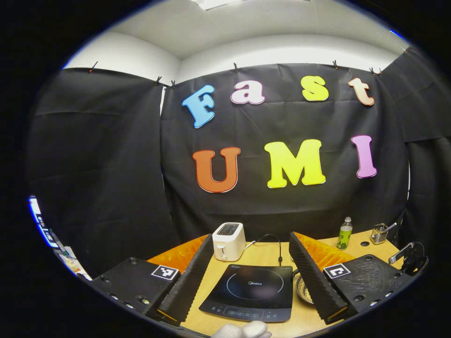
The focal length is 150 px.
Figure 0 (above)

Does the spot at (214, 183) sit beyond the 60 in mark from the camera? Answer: No
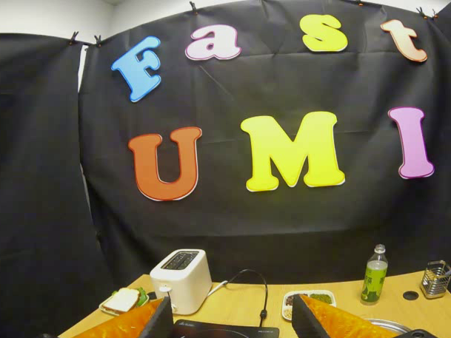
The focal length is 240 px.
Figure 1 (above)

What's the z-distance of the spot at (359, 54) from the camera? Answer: I'd say 28.8 in.
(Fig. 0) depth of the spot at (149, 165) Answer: That's 35.4 in.
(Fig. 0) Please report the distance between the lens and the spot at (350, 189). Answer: About 24.7 in from the camera.
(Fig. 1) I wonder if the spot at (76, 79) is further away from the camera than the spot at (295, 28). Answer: Yes
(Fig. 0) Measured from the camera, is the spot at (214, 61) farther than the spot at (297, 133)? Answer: Yes
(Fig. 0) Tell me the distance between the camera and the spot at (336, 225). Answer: Depth: 25.9 in.
